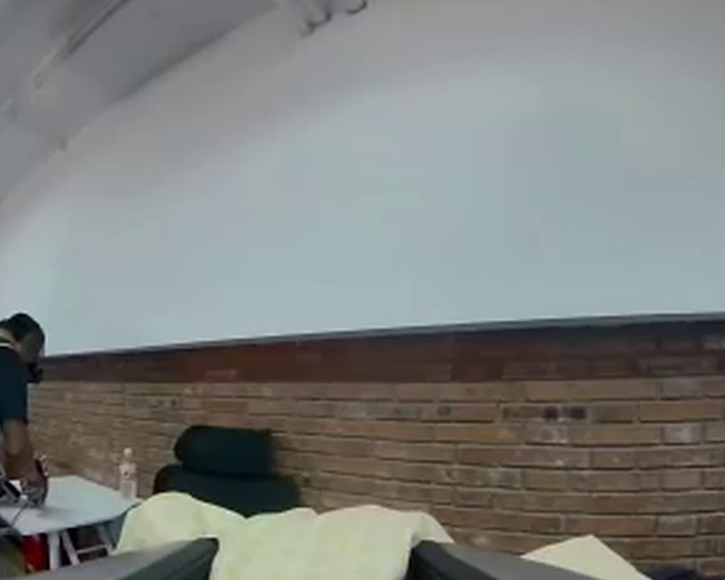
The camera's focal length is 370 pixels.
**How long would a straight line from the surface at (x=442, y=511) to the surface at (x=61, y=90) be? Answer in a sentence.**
Going straight from the surface at (x=442, y=511) to the surface at (x=61, y=90) covers 124.8 inches.

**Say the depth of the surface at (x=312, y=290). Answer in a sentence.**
In this image, the depth of the surface at (x=312, y=290) is roughly 47.0 inches.

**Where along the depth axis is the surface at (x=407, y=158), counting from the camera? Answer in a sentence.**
The camera depth at the surface at (x=407, y=158) is 47.1 inches.

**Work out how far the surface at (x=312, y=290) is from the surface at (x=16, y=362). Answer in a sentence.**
Between the surface at (x=312, y=290) and the surface at (x=16, y=362), the distance is 38.6 inches.

